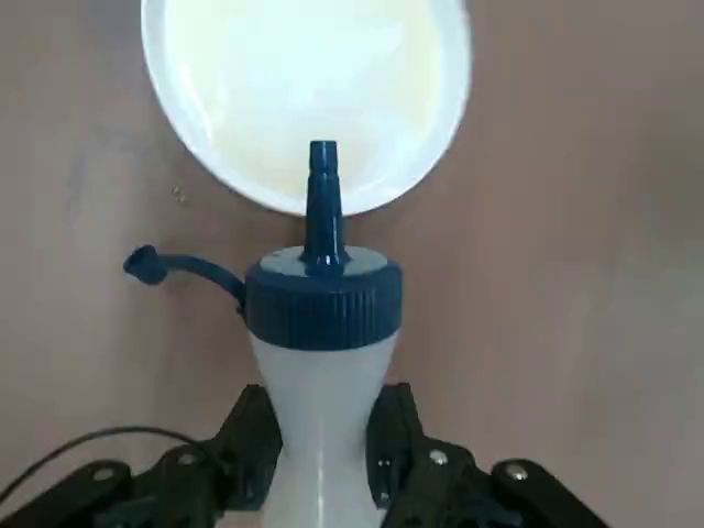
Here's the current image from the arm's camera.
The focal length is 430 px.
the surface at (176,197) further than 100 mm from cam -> yes
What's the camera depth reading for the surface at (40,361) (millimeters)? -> 229
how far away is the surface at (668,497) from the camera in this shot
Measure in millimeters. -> 425
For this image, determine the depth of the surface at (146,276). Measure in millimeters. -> 240
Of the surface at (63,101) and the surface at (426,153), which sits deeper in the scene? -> surface at (426,153)
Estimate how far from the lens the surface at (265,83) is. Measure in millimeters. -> 244
